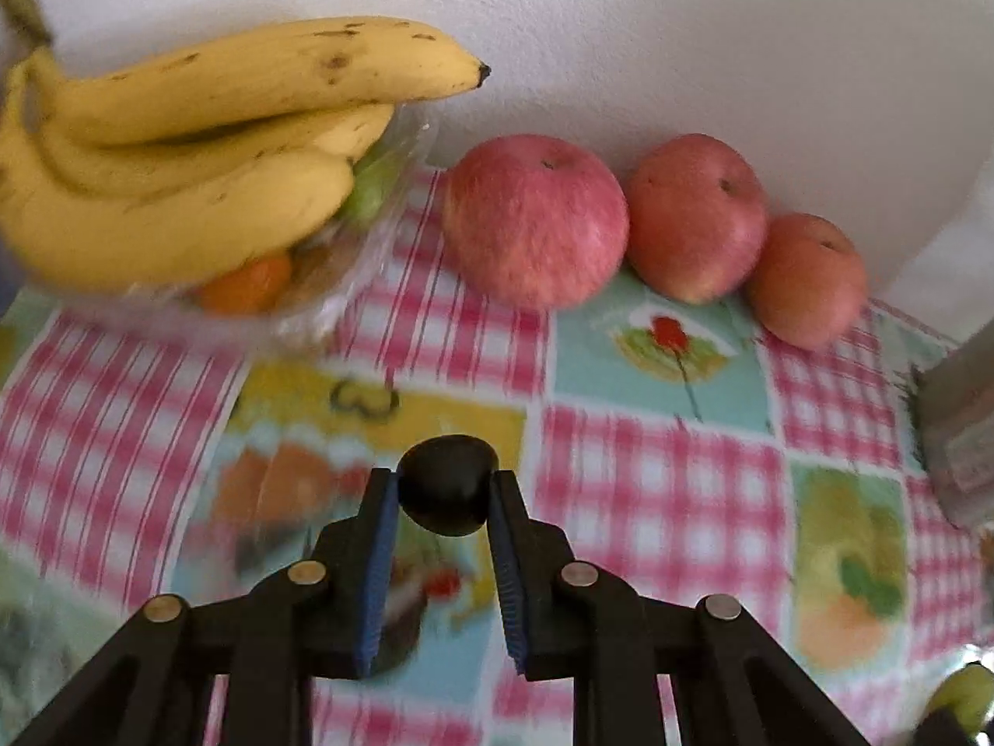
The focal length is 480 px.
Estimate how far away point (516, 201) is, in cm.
15.8
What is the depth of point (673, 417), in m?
0.184
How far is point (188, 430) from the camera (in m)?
0.165
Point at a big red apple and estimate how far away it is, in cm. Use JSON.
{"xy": [533, 208], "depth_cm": 16.0}
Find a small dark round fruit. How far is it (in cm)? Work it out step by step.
Position in the image: (442, 474)
Edges: (433, 532), (454, 434)
Size in the image = sqrt((454 - 433)^2 + (532 - 434)^2) = 100 px
Actual size ≈ 2.6 cm
Depth = focal length * actual size / size in the image = 480 * 2.6 / 100 = 12.5 cm
